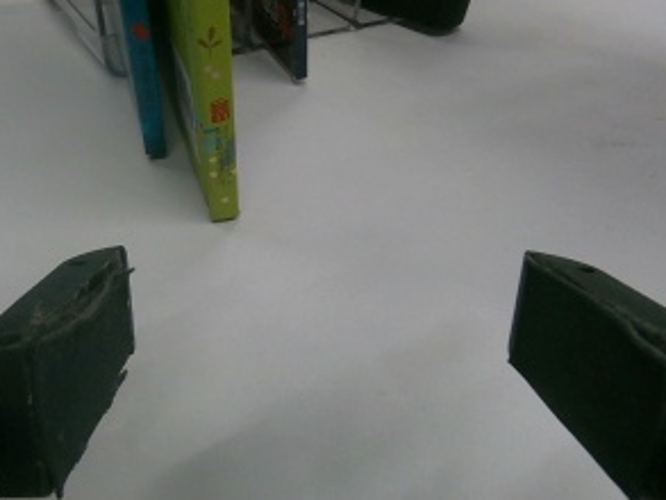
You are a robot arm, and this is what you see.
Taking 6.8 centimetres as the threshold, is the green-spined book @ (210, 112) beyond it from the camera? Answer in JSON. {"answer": true}
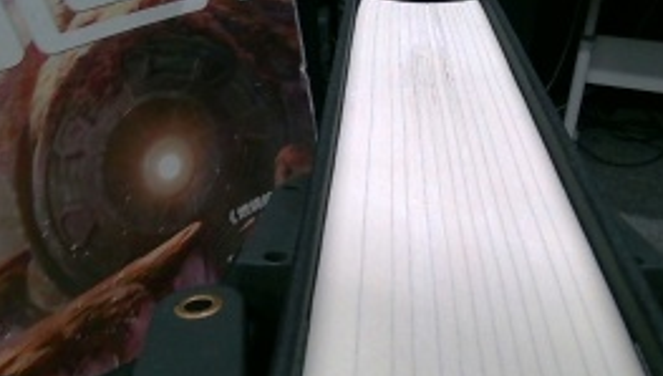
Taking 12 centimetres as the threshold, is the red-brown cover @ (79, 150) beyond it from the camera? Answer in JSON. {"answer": true}
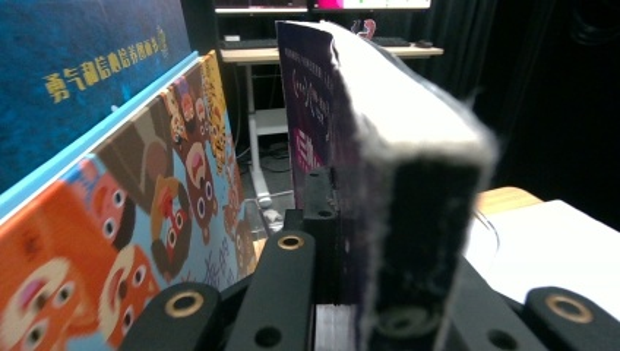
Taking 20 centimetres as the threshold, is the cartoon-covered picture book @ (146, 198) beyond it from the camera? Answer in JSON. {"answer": false}
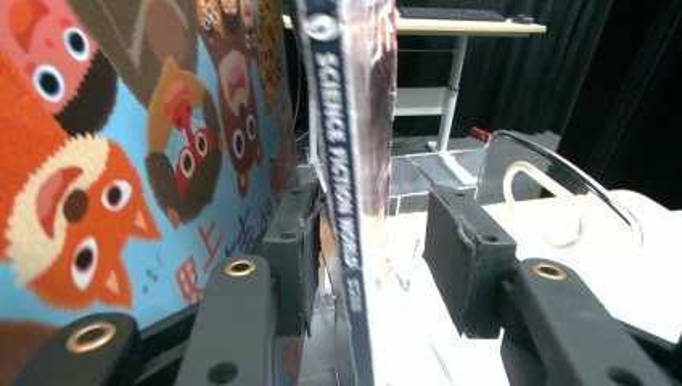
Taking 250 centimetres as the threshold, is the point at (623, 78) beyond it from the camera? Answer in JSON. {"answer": false}
